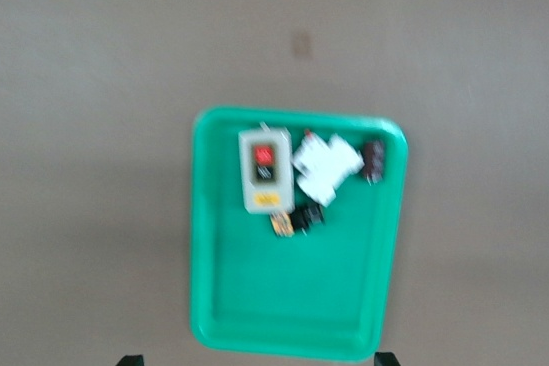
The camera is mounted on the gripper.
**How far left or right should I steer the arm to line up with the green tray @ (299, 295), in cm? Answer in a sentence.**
To be in line with the green tray @ (299, 295), the fingertips should slide 2.9 centimetres to the right.

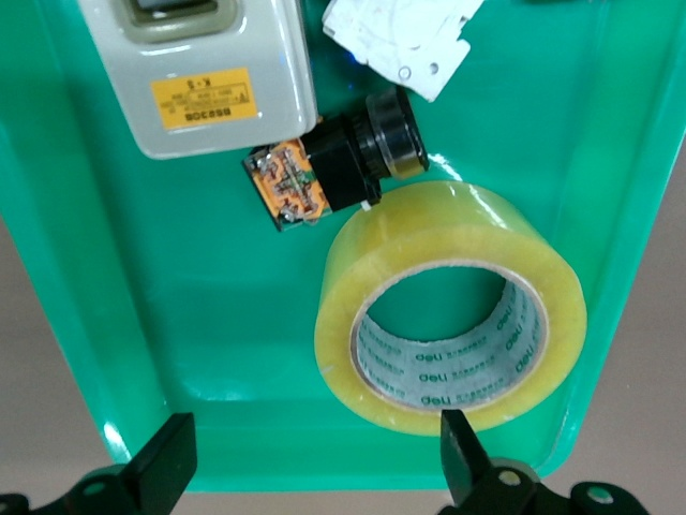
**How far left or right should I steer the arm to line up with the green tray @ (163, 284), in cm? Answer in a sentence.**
To be in line with the green tray @ (163, 284), the fingertips should slide 8.4 centimetres to the left.

